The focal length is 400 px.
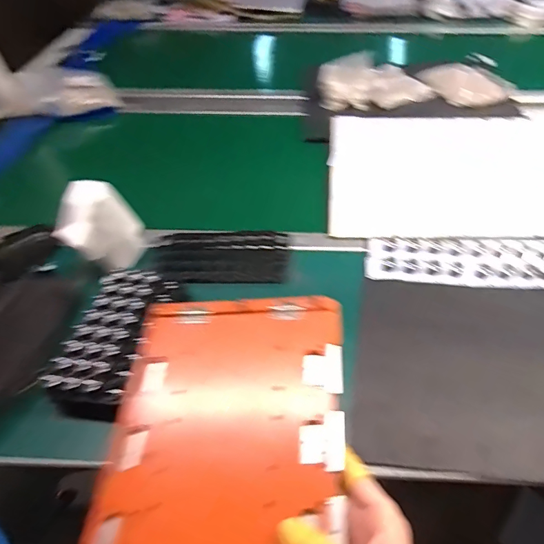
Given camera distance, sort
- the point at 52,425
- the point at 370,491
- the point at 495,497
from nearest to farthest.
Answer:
1. the point at 370,491
2. the point at 52,425
3. the point at 495,497

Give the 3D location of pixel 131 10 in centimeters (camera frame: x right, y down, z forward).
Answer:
(-38.7, -75.4, 138.0)

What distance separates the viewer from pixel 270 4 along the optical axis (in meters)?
1.436

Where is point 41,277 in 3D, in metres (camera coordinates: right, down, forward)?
(-0.320, 0.017, 0.645)

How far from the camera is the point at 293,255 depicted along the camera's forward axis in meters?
0.639

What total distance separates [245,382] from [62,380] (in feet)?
0.882

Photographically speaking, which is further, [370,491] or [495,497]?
[495,497]

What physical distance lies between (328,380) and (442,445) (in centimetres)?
20.9

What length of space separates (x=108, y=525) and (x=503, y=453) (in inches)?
16.11

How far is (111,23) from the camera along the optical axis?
135.0 cm

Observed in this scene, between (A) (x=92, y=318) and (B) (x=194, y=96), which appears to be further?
(B) (x=194, y=96)

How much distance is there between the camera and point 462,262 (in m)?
0.571

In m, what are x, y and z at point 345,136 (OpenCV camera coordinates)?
(0.158, -0.264, 0.821)

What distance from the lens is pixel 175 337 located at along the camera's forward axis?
0.363 m

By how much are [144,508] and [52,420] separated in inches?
12.64

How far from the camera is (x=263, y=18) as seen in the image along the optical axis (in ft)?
4.749

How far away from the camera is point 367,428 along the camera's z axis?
0.433m

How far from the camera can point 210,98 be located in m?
1.032

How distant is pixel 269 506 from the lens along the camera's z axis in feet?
0.831

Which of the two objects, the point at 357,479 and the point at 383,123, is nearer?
the point at 357,479

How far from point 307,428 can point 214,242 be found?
1.477ft

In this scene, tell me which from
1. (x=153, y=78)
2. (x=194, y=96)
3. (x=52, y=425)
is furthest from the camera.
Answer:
(x=153, y=78)

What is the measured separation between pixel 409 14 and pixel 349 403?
1.343 meters
